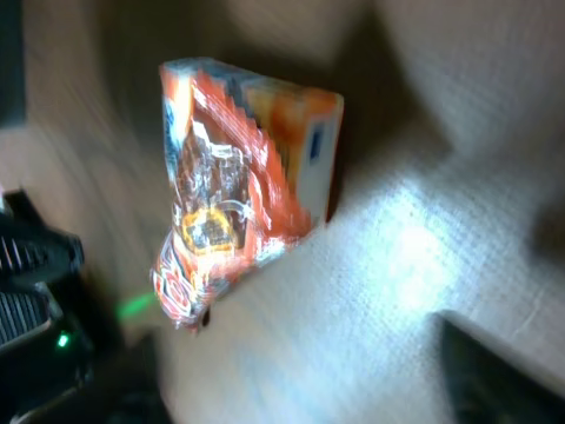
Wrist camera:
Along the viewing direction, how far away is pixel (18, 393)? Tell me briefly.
33.8 cm from the camera.
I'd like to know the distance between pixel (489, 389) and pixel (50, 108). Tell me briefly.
About 35.4 cm.
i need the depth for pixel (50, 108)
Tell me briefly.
It's roughly 31.4 cm from the lens.
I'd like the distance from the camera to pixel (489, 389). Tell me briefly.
Close to 7.2 cm.
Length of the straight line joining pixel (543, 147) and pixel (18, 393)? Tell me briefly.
It comes to 42.4 cm.
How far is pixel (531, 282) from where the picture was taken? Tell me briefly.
The camera is 10.5 cm from pixel (531, 282).
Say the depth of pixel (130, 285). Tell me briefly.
It's roughly 30.8 cm from the lens.
